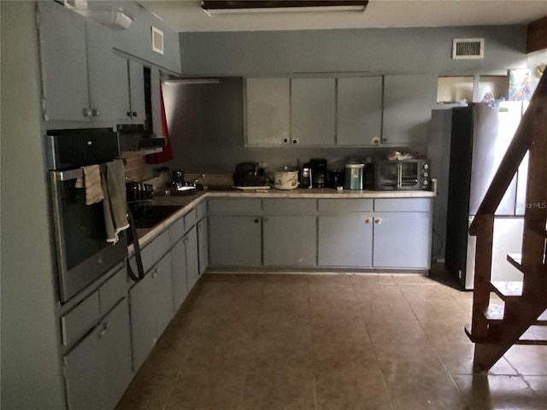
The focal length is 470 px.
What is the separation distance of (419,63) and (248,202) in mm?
2237

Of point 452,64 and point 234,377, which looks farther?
point 452,64

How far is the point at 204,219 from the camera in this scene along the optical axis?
4.88 metres

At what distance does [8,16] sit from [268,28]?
325 cm

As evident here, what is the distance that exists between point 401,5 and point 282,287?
275 cm

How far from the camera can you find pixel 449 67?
4.76 metres

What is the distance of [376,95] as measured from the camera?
15.8 feet

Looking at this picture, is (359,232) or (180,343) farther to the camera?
(359,232)

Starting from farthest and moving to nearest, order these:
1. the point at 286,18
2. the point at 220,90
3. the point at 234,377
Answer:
the point at 220,90
the point at 286,18
the point at 234,377

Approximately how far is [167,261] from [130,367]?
0.92m

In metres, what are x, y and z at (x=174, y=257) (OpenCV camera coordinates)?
(-0.78, 0.42, 3.72)

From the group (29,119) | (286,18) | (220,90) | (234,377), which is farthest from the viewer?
(220,90)

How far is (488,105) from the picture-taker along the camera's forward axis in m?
4.21

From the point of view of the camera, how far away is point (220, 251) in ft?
16.3

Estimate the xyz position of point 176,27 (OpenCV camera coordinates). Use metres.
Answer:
(-0.96, -1.75, 4.66)

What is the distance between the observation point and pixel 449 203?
4934 mm

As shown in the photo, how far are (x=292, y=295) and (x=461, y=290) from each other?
162 cm

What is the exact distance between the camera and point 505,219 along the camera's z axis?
4375mm

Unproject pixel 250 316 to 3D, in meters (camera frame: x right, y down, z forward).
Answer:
(-0.19, 0.94, 3.97)

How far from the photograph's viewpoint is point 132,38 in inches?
142

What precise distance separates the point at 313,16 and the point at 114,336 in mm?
3209

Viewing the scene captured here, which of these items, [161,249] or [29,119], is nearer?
[29,119]

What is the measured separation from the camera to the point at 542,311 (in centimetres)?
257
